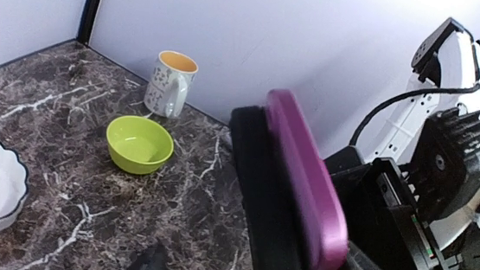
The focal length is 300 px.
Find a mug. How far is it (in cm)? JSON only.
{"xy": [164, 79], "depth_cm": 57.1}
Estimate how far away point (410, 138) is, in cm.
44.5
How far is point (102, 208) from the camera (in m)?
0.373
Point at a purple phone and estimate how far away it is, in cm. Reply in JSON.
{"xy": [317, 204], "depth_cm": 7.2}
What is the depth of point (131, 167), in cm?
42.6
